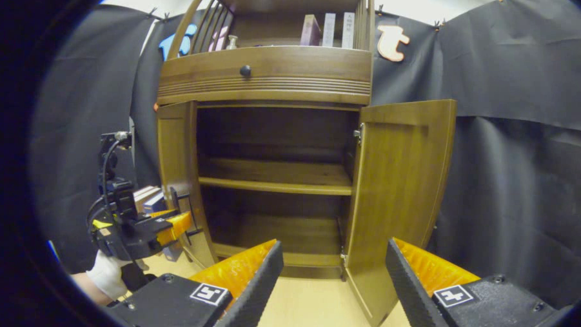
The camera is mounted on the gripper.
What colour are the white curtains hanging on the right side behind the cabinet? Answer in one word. Black
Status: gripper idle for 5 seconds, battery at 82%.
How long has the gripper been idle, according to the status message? 5 seconds
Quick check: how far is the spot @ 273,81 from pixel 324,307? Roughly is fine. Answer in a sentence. A string stretched from the spot @ 273,81 to pixel 324,307 would measure 27 inches.
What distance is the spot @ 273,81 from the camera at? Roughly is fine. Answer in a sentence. Measured from the camera, the spot @ 273,81 is 17 inches away.
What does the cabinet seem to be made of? Brown wood
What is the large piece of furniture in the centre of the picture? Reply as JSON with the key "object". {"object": "wooden cabinet"}
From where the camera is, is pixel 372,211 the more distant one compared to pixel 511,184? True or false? false
